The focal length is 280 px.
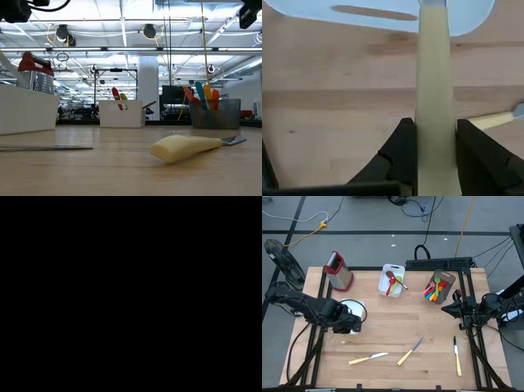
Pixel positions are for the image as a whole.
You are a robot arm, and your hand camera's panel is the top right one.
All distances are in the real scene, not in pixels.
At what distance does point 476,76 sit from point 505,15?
6.5 centimetres

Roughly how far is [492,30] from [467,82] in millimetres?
58

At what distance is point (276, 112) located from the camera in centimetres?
30.9

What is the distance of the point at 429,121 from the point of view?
98 millimetres

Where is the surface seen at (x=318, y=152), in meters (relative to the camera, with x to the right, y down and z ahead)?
(-0.088, 0.064, 0.341)

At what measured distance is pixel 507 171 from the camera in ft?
0.21

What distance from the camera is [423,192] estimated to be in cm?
9.1

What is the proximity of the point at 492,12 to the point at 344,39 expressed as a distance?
0.14 metres

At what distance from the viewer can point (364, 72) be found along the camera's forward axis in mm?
278

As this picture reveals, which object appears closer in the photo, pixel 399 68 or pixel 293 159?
pixel 399 68

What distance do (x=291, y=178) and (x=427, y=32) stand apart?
321 mm

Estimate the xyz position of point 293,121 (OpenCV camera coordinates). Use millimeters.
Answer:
(-110, 25, 316)

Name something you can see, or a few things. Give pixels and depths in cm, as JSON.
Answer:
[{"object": "cream-handled knife", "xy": [430, 53], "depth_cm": 10.8}]

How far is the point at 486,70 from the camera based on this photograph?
271 mm

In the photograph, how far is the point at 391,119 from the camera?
31.0cm

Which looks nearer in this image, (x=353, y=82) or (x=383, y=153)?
(x=383, y=153)

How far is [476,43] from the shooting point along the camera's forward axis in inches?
10.08
